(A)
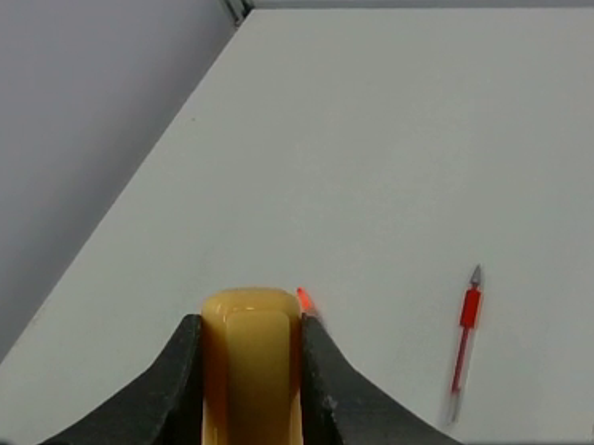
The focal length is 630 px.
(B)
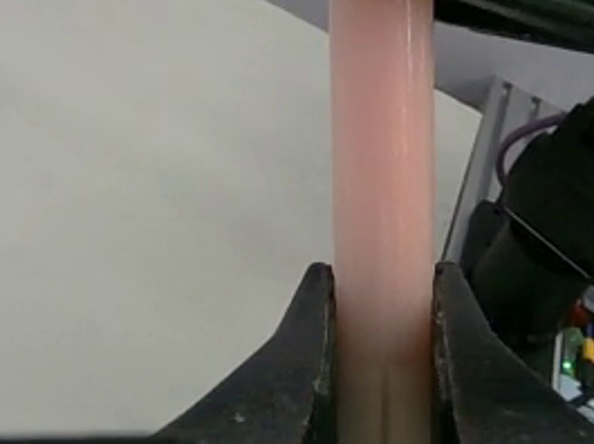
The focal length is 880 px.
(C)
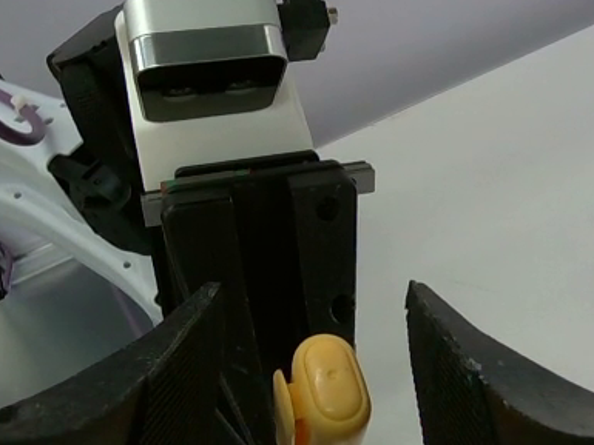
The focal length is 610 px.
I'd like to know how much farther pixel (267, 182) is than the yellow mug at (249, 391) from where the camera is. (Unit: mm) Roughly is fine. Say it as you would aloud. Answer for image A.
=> four hundred ninety-seven millimetres
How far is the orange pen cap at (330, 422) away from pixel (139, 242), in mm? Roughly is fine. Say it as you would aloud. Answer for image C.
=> two hundred twenty-nine millimetres
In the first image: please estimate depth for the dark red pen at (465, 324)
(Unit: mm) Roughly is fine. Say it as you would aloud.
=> four hundred sixty-three millimetres
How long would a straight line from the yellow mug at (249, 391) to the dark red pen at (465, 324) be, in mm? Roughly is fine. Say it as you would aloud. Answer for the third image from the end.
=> three hundred fifty-five millimetres
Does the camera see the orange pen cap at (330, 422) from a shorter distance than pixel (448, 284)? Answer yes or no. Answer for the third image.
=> yes
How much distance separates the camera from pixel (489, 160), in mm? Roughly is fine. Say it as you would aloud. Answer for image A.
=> five hundred fifty millimetres
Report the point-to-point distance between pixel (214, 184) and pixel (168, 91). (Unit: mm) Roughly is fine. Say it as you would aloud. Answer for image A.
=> two hundred twenty-six millimetres
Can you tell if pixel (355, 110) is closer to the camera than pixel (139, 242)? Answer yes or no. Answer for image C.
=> no
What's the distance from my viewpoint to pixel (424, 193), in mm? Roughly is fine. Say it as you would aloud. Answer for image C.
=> six hundred forty-two millimetres
